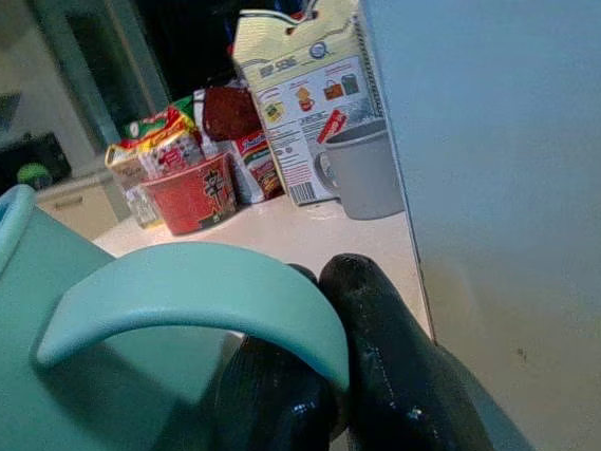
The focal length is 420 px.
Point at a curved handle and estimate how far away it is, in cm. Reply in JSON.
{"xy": [186, 284], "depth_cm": 6.1}
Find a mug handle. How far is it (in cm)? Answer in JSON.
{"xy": [319, 169], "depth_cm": 49.6}
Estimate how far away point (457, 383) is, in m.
0.063
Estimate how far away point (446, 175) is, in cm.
11.3
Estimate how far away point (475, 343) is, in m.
0.134
